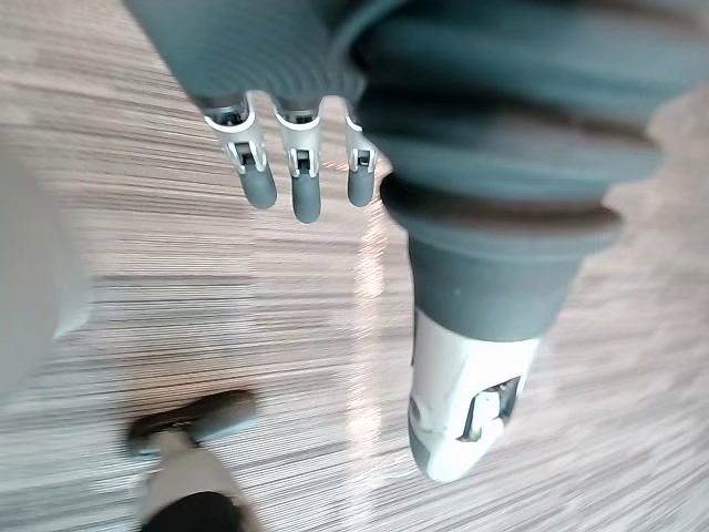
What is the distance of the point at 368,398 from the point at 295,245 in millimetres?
333

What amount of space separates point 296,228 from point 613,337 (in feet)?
3.299

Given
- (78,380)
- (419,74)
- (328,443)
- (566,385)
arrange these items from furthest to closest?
(566,385) → (328,443) → (78,380) → (419,74)

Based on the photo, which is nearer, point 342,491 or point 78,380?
point 78,380

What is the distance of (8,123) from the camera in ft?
1.422

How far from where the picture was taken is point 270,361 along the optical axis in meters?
0.582

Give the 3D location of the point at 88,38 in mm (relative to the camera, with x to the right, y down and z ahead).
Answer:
(-397, -340, 476)

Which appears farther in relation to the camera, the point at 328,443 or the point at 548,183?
the point at 328,443

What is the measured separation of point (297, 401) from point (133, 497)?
26.6 centimetres

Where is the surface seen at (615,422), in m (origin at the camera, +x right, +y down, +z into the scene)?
(0.749, 0.441, 0.989)

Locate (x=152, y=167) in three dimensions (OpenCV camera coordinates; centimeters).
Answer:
(-31.7, -16.0, 50.4)

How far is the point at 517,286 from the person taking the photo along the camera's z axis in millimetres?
62

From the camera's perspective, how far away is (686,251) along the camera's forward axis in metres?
1.261

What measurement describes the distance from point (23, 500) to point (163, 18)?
0.661m

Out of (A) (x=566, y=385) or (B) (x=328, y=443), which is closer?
(B) (x=328, y=443)

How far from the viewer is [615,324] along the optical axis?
3.345ft

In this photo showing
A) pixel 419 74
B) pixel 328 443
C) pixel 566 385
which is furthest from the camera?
pixel 566 385

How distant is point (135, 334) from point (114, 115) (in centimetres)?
32.0

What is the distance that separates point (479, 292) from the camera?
6.6 centimetres

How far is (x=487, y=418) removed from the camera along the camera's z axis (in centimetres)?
9.4

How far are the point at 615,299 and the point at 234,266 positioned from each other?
43.25 inches

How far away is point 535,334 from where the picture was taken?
74mm

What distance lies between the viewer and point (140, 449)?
0.482 m
